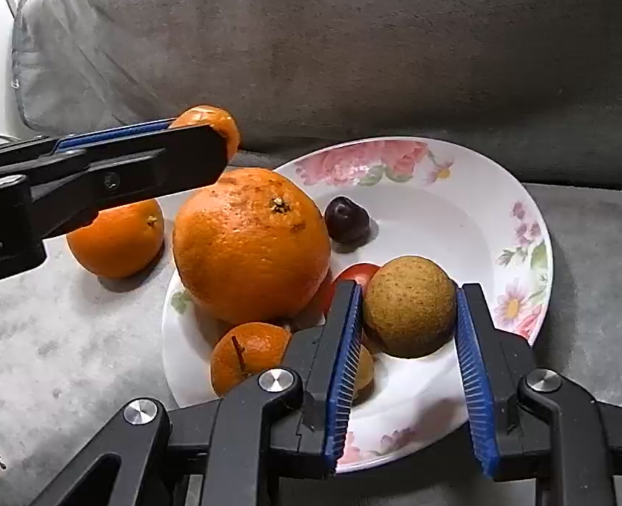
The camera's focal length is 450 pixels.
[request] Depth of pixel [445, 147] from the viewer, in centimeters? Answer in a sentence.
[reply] The distance between the lens and pixel [445, 147] is 21.6 centimeters.
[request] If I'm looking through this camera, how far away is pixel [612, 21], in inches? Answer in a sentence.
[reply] The camera is separated from pixel [612, 21] by 5.4 inches.
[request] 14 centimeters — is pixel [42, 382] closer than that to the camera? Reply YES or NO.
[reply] NO
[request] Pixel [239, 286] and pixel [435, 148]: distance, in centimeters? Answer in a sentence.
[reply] Pixel [239, 286] and pixel [435, 148] are 12.1 centimeters apart.
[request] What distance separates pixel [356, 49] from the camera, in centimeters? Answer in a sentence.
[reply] Pixel [356, 49] has a depth from the camera of 20.8 centimeters.
